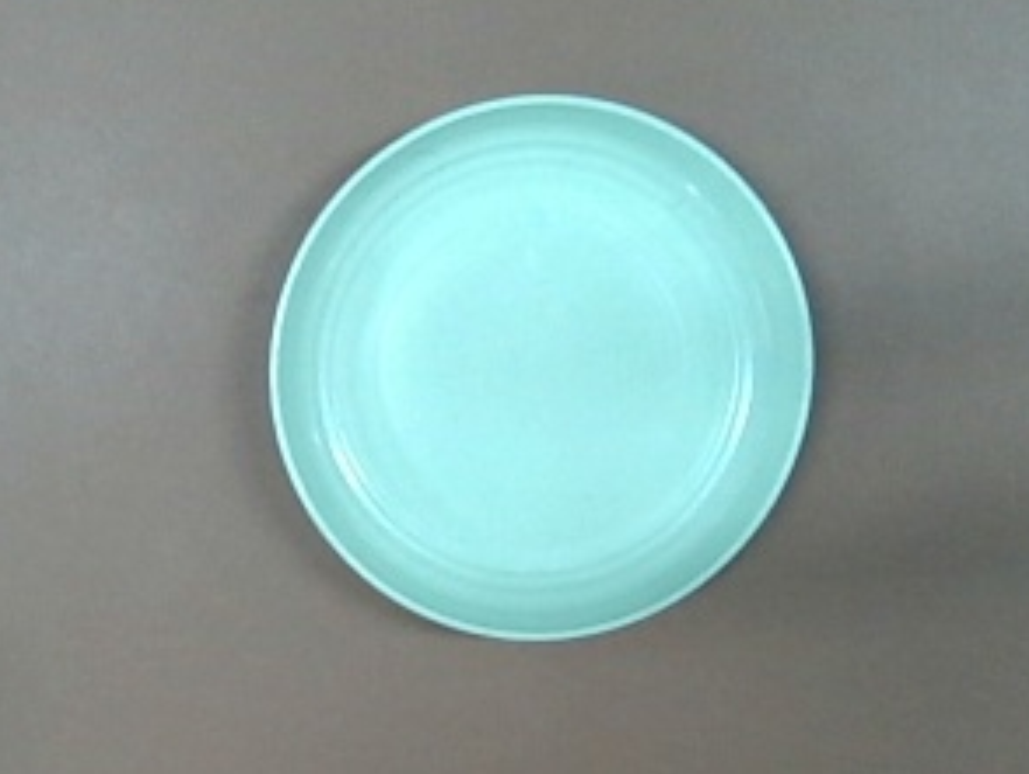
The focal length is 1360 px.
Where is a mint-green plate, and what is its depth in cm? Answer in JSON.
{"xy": [544, 337], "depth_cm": 51.3}
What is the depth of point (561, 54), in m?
0.50
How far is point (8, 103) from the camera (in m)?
0.51
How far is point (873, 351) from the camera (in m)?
0.52
